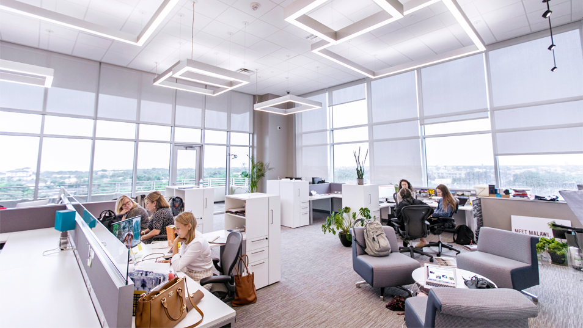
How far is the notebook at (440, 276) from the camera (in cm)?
232.0
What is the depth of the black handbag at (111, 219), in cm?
284.6
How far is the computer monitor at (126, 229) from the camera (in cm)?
231.4
